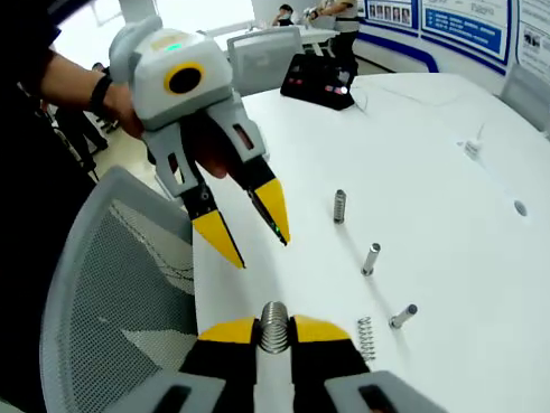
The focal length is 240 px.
The camera's distance to the surface at x=98, y=90 comes out to 7 inches.
The distance from the camera to the surface at x=251, y=58 is 48 inches.
The segment joining the surface at x=98, y=90 and the surface at x=167, y=132 has a length of 6 inches.
Comparing the surface at x=318, y=50 with the surface at x=167, y=132, the object at greater depth is the surface at x=318, y=50.
Of the pair the surface at x=178, y=235 and the surface at x=235, y=62, the one farther out is the surface at x=235, y=62.
distance from the surface at x=214, y=293 to the surface at x=235, y=62 is roughly 53 inches
The range from the camera to the surface at x=214, y=293 is 11 inches.
